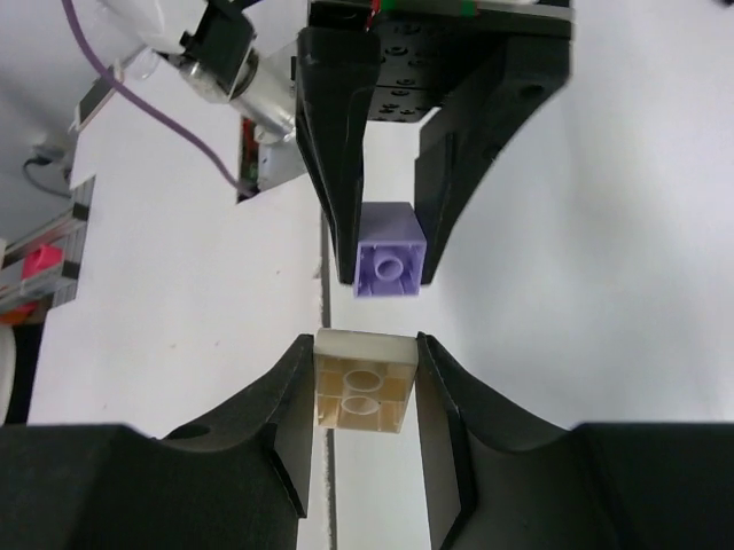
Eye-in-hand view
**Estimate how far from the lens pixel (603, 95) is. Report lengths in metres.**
0.352 metres.

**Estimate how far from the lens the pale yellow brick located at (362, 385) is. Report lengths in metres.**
0.144 metres.

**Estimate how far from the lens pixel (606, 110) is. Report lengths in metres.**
0.348 metres.

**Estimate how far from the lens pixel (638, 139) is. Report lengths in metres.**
0.330 metres.

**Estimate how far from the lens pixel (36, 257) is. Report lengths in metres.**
0.842 metres.

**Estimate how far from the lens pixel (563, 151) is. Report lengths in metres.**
0.358 metres.

